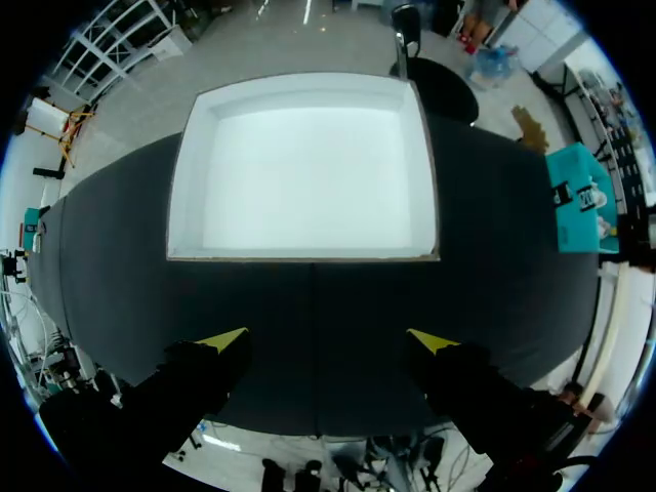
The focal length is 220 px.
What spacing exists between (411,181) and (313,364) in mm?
360

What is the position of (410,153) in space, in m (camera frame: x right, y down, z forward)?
(0.139, -0.167, 0.324)

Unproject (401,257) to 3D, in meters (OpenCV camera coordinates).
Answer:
(0.086, 0.008, 0.247)

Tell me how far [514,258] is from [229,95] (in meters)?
0.660

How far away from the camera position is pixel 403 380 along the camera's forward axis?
0.350m

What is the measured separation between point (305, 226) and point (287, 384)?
0.979 feet

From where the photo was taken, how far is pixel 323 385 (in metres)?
0.351

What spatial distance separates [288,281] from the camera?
351mm

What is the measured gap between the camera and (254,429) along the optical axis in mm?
351

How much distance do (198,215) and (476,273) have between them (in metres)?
0.531

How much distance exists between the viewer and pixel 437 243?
0.830 feet

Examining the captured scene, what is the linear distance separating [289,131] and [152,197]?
1.115 ft

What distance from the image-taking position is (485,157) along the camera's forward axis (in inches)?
13.78

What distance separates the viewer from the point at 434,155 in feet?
1.152

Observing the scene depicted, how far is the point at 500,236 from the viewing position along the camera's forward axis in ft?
1.143

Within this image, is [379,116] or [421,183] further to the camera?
[379,116]

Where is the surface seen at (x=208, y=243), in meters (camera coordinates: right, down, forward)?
(-0.220, -0.014, 0.353)

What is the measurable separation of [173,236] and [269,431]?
44.9cm

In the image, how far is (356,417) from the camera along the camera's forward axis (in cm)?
35.1

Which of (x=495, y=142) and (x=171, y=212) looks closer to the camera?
(x=171, y=212)

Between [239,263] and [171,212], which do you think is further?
[239,263]
